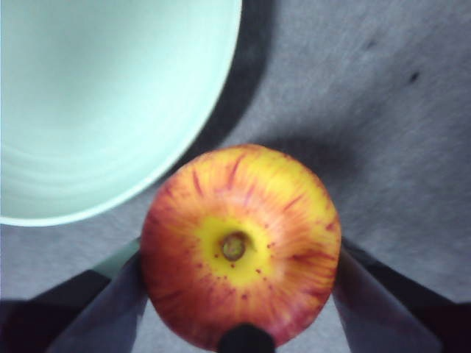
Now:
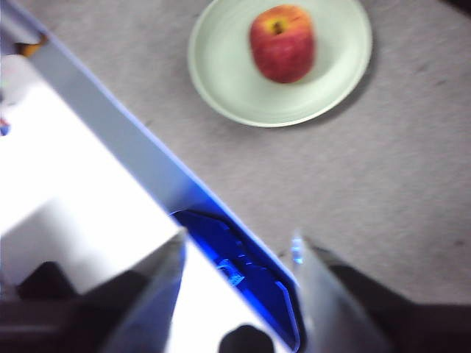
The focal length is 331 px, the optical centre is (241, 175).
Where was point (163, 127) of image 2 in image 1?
out of view
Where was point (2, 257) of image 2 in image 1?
out of view
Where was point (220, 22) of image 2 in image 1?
out of view
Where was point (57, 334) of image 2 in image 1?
on the gripper
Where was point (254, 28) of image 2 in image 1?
out of view
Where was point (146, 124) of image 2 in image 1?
out of view
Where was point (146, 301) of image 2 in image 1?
on the gripper
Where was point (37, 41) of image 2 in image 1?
out of view
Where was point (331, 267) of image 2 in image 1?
on the gripper
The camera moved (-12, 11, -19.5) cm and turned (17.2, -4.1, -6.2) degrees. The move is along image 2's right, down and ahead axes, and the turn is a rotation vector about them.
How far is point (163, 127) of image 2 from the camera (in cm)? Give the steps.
Same point in image 1: out of view, so can't triangulate
Depth by eye ≈ 39.4 cm
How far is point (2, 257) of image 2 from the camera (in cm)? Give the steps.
Same point in image 1: out of view, so can't triangulate
Depth by eye ≈ 39.3 cm
